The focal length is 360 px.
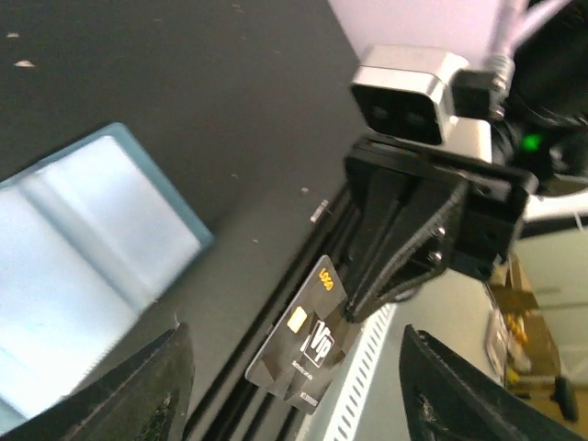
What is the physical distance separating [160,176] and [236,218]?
77mm

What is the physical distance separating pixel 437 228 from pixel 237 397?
7.45 inches

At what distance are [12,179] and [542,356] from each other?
3.899 metres

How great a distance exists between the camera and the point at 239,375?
0.270 m

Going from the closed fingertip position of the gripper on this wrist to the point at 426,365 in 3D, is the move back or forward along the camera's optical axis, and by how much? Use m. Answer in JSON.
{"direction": "back", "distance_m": 0.020}

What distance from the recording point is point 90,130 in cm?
23.0

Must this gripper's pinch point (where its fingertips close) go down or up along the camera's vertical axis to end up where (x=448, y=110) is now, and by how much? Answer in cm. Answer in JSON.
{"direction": "up", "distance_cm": 8.1}

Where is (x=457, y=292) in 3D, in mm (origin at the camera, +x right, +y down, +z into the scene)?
(307, 131, 680)

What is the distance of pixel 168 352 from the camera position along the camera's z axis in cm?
7.8

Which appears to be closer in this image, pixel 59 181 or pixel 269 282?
pixel 59 181

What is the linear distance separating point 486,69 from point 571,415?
3.958 m

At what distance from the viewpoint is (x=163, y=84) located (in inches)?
11.13

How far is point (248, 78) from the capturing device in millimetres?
367

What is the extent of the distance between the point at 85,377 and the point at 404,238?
0.181 m

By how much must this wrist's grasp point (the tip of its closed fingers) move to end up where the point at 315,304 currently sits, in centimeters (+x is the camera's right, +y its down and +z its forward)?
(0.8, 0.0, 5.1)

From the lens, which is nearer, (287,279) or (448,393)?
(448,393)

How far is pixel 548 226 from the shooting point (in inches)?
26.85

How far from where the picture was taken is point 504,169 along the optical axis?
18.1cm

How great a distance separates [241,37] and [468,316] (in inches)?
24.74

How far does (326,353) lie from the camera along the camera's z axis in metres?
0.163

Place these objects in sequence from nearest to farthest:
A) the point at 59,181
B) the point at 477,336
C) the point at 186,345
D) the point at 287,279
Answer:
the point at 186,345
the point at 59,181
the point at 287,279
the point at 477,336

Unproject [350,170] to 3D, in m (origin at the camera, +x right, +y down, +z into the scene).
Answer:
(0.034, -0.032, 0.219)

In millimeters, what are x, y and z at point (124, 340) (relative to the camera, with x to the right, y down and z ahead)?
(-100, 69, 211)

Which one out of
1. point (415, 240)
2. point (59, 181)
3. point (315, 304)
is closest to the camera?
point (315, 304)

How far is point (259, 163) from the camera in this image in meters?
0.346

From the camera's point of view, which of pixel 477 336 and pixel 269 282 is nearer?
pixel 269 282

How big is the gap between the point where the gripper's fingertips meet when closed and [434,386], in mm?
36
